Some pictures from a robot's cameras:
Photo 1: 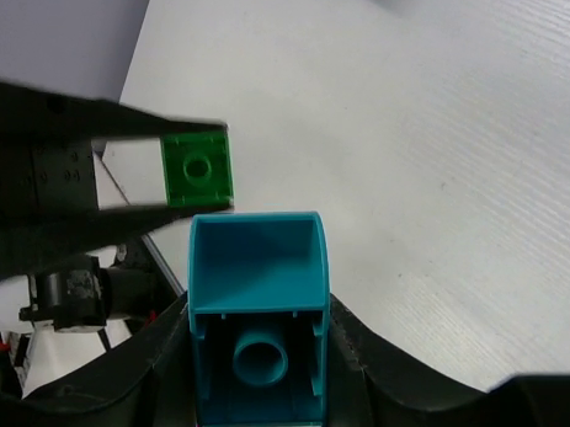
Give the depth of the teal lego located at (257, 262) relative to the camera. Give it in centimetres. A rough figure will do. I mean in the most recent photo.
I'd estimate 13 centimetres.
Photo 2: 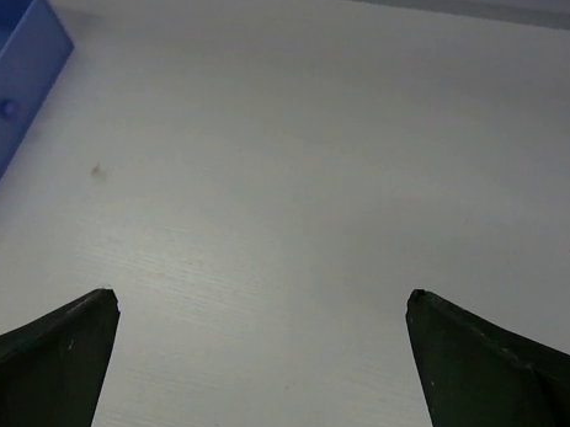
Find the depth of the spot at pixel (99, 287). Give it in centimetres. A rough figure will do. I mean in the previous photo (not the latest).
Its depth is about 51 centimetres.
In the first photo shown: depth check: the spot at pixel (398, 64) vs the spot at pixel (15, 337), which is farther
The spot at pixel (15, 337) is farther.
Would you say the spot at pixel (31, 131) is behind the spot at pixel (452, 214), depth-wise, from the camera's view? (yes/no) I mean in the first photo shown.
no
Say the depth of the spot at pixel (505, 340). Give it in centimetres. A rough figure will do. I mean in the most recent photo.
It's about 10 centimetres away.
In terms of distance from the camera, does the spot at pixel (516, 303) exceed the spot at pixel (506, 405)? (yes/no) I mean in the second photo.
yes
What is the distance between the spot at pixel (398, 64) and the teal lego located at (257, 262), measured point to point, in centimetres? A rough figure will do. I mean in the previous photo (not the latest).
About 27 centimetres.
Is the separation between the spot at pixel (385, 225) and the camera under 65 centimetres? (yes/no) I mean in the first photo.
yes
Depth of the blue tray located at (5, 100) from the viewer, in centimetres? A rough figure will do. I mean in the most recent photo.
Close to 45 centimetres.
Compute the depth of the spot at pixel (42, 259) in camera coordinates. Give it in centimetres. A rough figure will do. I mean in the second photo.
Its depth is about 43 centimetres.
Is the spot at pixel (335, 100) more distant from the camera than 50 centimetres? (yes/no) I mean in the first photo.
no
